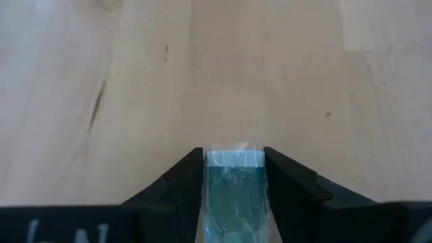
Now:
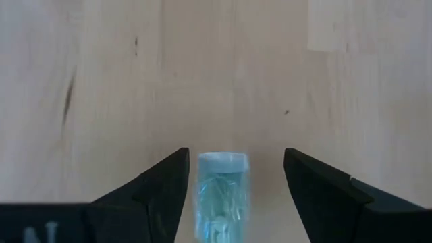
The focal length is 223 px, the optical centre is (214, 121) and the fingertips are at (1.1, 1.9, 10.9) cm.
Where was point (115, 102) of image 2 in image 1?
[142, 106]
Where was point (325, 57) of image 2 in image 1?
[364, 57]
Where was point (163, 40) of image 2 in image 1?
[193, 47]
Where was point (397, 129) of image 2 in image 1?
out of view
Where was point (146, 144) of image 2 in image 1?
[170, 148]
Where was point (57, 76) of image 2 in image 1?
[89, 81]
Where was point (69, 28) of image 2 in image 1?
[104, 38]
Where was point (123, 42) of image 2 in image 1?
[153, 49]
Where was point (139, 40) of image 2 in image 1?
[169, 46]
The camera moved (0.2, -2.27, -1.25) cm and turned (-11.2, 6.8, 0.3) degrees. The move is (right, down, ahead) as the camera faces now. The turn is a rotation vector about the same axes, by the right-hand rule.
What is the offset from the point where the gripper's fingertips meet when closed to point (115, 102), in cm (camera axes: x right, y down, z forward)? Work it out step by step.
In image 1: (142, 106)
Lens distortion: small
Corrected for the turn = (142, 106) rotated by (11.2, -6.8, -0.3) degrees = (108, 60)
Disparity in y = 60 - 102 = -42 px
Pixels from centre = 60 - 121 = -61 px
Depth = (focal length × move down - pixels from centre × move ahead) / disparity = (223 × (-2.27) - (-61) × (-1.25)) / (-42) = (-506.21 - 76.25) / (-42) = -582.46 / (-42) = 13.9 cm
Right of the camera ≈ -6.3 cm
Down from the camera ≈ -1.1 cm
Offset = (right, down, depth) - fingertips = (-6.3, -1.1, 13.9) - (1.1, 1.9, 10.9) = (-7.4, -3.0, 3.0) cm
Would closing now pinch that exact spot? no
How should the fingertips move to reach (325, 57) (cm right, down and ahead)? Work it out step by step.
In image 1: (364, 57)
Lens distortion: small
Corrected for the turn = (364, 57) rotated by (11.2, -6.8, -0.3) degrees = (337, 12)
Disparity in y = 12 - 57 = -45 px
Pixels from centre = 12 - 121 = -109 px
Depth = (focal length × move down - pixels from centre × move ahead) / disparity = (223 × (-2.27) - (-109) × (-1.25)) / (-45) = (-506.21 - 136.25) / (-45) = -642.46 / (-45) = 14.3 cm
Right of the camera = (x - centre x) × depth / focal length = (325 - 214) × 14.3 / 223 = 7.1 cm
Down from the camera = (y - centre y) × depth / focal length = (57 - 121) × 14.3 / 223 = -4.1 cm
Offset = (right, down, depth) - fingertips = (7.1, -4.1, 14.3) - (1.1, 1.9, 10.9) = (6.0, -6.0, 3.4) cm
Would closing now pinch that exact spot? no
